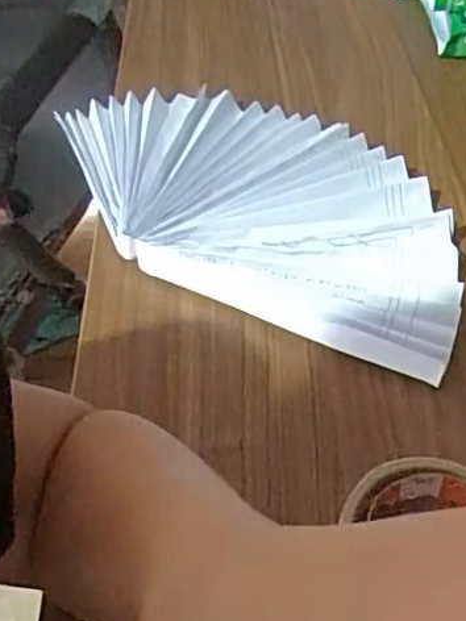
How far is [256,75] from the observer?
751 mm

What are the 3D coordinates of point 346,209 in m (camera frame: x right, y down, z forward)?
(0.079, -0.070, 0.501)

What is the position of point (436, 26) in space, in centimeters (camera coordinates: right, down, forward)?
(19.5, -27.2, 68.9)

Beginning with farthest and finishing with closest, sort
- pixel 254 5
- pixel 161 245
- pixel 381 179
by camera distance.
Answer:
1. pixel 254 5
2. pixel 381 179
3. pixel 161 245

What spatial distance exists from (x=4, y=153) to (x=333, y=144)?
1.027 feet

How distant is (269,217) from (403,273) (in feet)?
0.321

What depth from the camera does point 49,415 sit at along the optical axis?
0.306 m

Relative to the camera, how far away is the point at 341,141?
0.566m

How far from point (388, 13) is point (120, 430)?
0.636 m

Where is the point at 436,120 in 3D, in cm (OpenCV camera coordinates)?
(17.9, -16.8, 63.6)

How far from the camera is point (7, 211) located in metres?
0.703

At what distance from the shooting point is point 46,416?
12.04 inches

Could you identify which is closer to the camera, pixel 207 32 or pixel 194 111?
pixel 194 111

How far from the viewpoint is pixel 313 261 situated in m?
0.467

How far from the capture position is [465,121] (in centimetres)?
62.5

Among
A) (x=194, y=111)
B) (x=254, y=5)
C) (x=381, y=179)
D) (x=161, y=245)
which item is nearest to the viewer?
(x=161, y=245)

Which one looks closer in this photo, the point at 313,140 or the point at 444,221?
the point at 444,221

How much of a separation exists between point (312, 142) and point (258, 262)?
0.153 m

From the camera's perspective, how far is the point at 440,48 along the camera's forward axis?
0.707m

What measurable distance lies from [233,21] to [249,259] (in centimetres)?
40.9

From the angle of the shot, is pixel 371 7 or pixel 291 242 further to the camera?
pixel 371 7

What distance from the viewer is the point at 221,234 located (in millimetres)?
483

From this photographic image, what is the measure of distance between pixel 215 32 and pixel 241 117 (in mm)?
220
